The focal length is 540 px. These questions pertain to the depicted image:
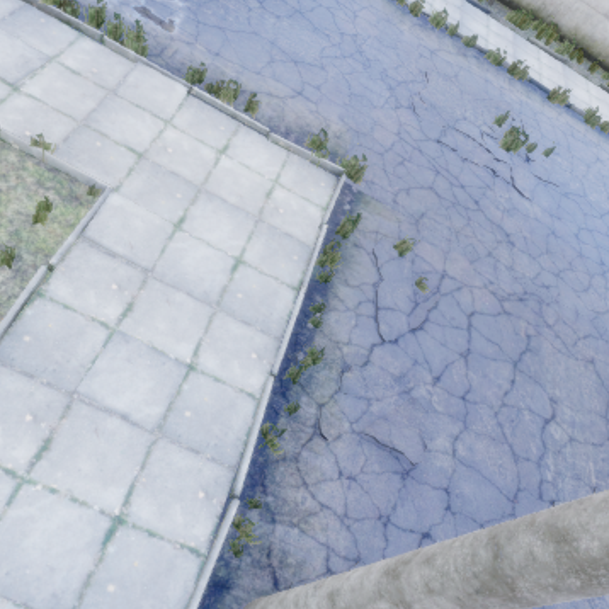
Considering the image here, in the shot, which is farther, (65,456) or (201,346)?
(201,346)

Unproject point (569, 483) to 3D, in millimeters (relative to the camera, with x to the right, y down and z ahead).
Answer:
(4000, 2758, 8414)

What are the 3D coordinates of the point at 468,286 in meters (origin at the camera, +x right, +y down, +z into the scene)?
(2.94, -0.29, 10.09)

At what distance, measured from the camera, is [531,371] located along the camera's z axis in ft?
31.3

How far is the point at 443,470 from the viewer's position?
7500mm

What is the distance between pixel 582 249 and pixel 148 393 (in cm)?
1060

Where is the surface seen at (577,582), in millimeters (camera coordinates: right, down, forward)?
(1167, 1203, 2356)

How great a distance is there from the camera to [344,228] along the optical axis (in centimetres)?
922

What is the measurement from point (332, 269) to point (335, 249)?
16.8 inches

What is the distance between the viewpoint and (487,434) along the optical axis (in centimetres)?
824

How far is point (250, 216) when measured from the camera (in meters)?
8.62

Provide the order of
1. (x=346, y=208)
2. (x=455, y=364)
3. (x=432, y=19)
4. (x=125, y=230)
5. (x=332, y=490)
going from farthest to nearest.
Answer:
(x=432, y=19) → (x=346, y=208) → (x=455, y=364) → (x=125, y=230) → (x=332, y=490)

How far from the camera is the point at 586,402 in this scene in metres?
9.71

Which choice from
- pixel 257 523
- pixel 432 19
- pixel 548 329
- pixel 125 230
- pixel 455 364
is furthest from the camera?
pixel 432 19

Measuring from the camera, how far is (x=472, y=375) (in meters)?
8.82

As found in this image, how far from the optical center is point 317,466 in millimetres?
6661

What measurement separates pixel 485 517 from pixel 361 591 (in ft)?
14.6

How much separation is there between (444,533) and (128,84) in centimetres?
834

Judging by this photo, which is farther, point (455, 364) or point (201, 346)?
point (455, 364)

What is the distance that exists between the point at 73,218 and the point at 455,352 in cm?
609

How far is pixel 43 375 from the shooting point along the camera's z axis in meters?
5.79

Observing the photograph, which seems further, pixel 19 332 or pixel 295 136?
pixel 295 136

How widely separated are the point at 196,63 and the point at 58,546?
8603mm
